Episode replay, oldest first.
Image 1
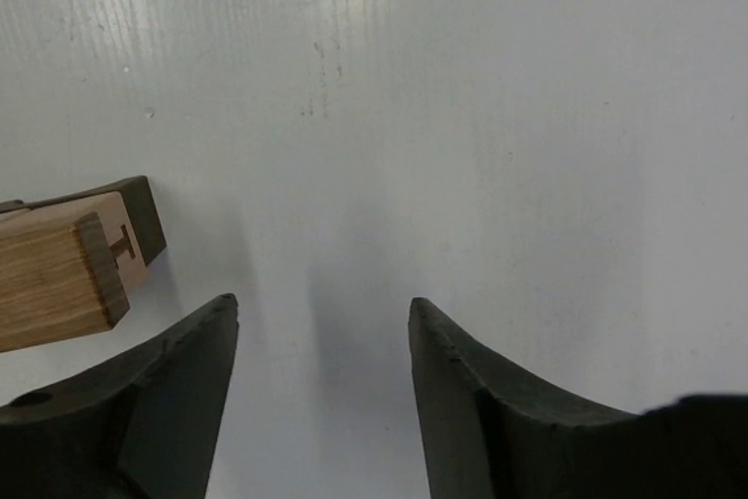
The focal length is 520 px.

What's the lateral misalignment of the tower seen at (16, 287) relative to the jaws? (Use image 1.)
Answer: 77 mm to the left
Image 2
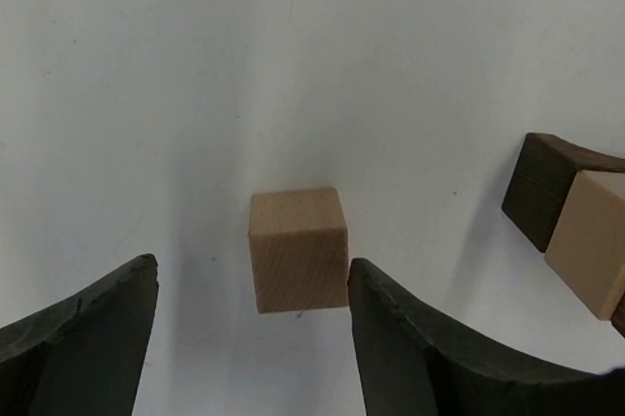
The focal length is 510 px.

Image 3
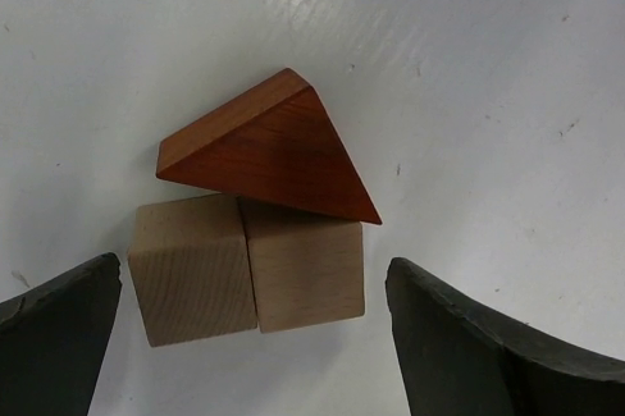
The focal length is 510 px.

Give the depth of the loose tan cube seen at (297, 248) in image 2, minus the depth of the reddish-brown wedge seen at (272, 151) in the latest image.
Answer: 32 mm
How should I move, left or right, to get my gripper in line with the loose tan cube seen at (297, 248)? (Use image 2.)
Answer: right
